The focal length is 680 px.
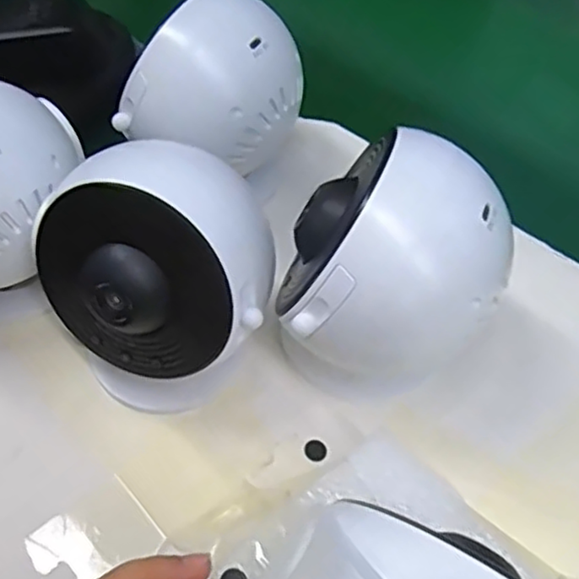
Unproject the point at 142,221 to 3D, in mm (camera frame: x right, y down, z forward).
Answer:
(-61, -28, 271)

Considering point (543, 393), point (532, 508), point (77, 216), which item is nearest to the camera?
point (77, 216)

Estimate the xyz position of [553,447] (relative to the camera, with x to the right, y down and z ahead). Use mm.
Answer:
(122, 74, 341)

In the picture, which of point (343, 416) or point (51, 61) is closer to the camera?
point (343, 416)

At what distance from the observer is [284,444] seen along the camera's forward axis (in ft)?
1.081

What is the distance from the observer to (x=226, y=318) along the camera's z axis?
0.932 ft

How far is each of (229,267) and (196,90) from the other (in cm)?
12.0

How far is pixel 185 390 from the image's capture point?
0.343m

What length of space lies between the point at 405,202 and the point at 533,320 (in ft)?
0.500

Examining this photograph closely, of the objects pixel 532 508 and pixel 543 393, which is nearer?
pixel 532 508

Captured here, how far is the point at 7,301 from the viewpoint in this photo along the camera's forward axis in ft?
1.229

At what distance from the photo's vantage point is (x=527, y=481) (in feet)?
1.082

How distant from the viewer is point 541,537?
31.4 cm

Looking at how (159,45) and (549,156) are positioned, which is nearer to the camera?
(159,45)

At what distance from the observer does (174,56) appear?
0.339 metres

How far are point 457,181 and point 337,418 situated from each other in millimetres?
130

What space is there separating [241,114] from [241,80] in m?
0.017

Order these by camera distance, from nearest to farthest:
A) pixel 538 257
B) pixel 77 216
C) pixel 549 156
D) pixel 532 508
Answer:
pixel 77 216
pixel 532 508
pixel 538 257
pixel 549 156

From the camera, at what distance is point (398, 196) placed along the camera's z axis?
26.4 cm

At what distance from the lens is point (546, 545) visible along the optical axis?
31.1 centimetres

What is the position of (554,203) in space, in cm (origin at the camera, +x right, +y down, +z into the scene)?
(46.9, -15.7, 128.7)

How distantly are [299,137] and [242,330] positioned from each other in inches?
7.63
